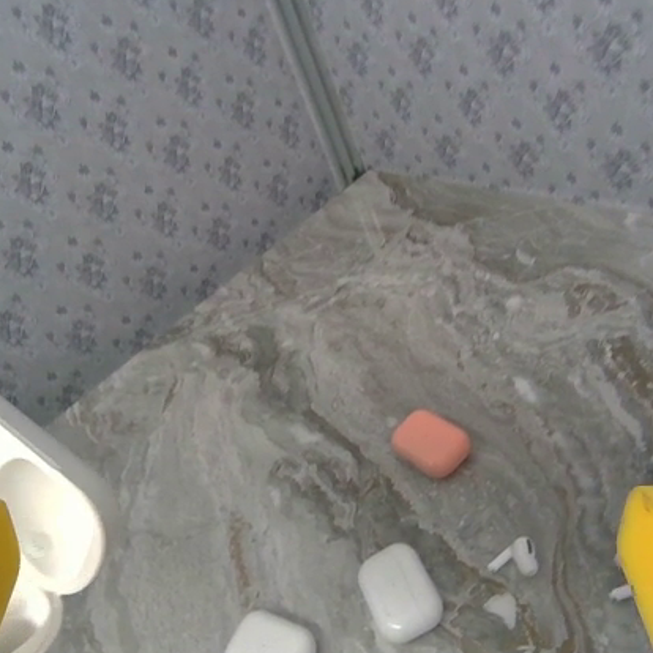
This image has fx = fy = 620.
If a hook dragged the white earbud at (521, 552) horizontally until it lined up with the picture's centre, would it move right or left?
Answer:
left
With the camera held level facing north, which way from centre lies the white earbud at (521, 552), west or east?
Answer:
east
